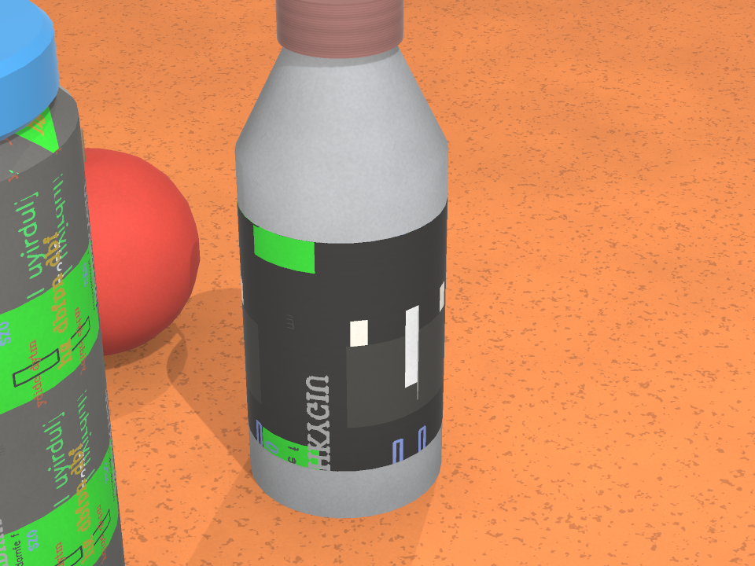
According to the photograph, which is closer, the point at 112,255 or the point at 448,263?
the point at 112,255

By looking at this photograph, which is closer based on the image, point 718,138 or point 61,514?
point 61,514

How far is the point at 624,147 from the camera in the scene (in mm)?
609

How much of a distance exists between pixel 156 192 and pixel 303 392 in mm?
98

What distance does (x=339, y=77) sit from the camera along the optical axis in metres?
0.35

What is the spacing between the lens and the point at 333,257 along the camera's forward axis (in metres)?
0.36

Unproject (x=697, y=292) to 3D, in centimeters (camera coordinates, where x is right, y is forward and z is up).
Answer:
(10.5, 50.6, -0.3)

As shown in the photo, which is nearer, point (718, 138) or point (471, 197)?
point (471, 197)

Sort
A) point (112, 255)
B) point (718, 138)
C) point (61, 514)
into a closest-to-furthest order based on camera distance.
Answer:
point (61, 514) < point (112, 255) < point (718, 138)

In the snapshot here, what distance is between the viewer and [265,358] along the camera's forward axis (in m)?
0.39

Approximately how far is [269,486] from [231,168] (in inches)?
8.26

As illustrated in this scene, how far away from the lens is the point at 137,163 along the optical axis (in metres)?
0.46

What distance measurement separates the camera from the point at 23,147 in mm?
294

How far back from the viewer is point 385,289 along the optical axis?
371mm

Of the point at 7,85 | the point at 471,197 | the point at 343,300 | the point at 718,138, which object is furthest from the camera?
the point at 718,138

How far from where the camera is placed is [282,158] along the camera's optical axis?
1.179 feet

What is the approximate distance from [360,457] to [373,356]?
0.03m

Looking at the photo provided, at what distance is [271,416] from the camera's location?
395mm

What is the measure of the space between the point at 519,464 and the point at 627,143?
22.5 cm

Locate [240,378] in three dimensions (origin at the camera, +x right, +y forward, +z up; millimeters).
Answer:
(-41, 461, -29)

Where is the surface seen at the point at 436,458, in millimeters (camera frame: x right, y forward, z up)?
(16, 413, -47)

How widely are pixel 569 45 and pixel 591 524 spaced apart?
35.6cm

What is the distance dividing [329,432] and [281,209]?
0.06 m
